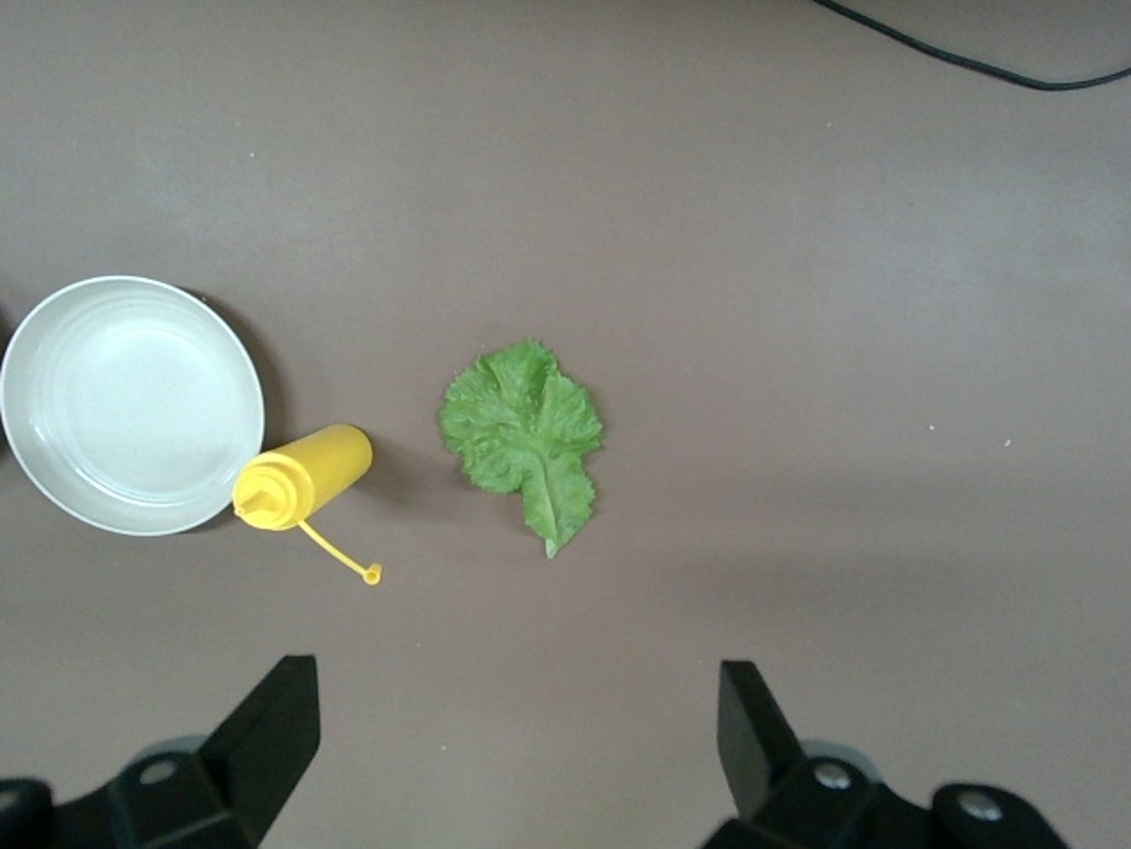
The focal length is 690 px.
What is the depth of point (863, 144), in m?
0.512
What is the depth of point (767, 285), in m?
0.528
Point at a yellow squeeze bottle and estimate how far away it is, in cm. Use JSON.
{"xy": [288, 481], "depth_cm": 39.7}
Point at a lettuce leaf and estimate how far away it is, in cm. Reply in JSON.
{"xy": [520, 423], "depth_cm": 52.8}
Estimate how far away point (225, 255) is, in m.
0.521
